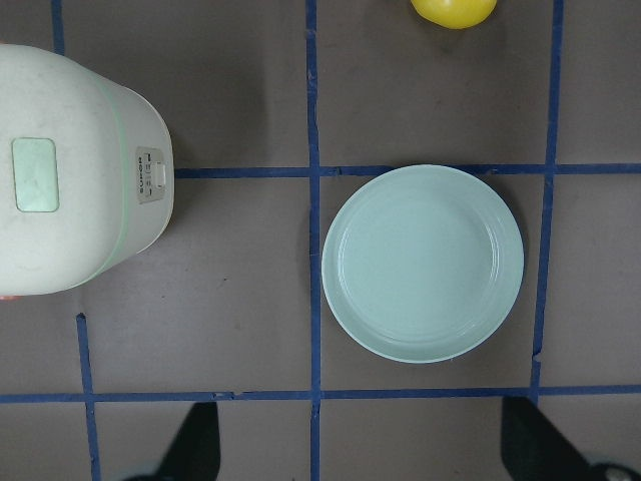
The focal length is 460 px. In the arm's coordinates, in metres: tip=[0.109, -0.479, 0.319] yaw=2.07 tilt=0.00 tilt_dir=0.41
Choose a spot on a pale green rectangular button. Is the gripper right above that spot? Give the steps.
Pale green rectangular button: at (34, 154)
Where the gripper would land: (335, 268)
Gap right in the image ≈ -0.188 m
Gap up in the image ≈ 0.102 m
Image right, in the arm's axes = (cos(yaw), sin(yaw)) = (cos(2.07), sin(2.07)) = (-0.479, 0.878)
Image up, in the arm's axes = (-sin(yaw), cos(yaw)) = (-0.878, -0.479)
Move = gap right × image right + gap up × image up = -0.188 × (-0.479, 0.878) + 0.102 × (-0.878, -0.479) = (0.000, -0.214) m
Goal = tip + move = (0.109, -0.479) + (0.000, -0.214) = (0.109, -0.693) m
Distance to move = √(0.000² + (-0.214)²) = 0.214 m
Lined up (within 0.02 m)? 0.214 ≥ 0.02, so no
